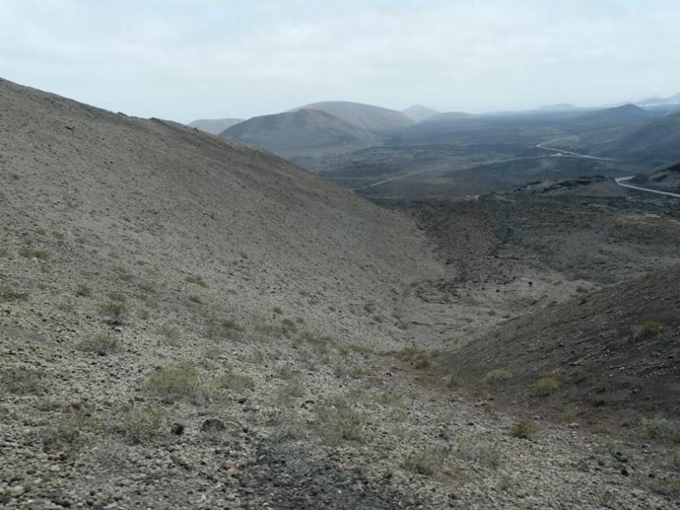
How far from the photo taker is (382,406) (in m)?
12.5

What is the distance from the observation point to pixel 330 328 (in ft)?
74.4

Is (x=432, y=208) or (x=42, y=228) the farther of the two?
(x=432, y=208)

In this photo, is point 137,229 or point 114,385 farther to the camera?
point 137,229

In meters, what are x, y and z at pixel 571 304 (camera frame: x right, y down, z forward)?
(9.05, 1.92, 20.58)

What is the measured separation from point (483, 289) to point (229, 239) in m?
16.3

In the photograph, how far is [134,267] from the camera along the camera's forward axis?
20.1 metres

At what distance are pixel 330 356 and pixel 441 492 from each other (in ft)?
33.1

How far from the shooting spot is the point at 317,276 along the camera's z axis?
30.3 metres

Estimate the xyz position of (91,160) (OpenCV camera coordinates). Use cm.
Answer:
(-1461, -557, 3092)

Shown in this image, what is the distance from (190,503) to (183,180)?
31.8 metres

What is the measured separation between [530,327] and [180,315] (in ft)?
40.5

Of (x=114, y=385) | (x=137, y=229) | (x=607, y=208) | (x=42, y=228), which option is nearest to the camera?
(x=114, y=385)

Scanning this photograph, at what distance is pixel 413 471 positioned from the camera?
28.6 feet

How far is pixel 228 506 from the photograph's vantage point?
7.07 meters

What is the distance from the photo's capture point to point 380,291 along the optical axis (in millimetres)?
31812

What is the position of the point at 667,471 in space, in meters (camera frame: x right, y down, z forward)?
(5.76, 3.81, 9.24)

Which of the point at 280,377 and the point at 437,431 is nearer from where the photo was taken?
the point at 437,431

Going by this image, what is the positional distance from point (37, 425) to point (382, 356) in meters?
14.1

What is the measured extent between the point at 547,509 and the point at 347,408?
4.62 meters

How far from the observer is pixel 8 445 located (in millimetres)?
7254

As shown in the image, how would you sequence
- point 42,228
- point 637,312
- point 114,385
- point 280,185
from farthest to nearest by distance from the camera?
1. point 280,185
2. point 42,228
3. point 637,312
4. point 114,385

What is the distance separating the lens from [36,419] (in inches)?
317
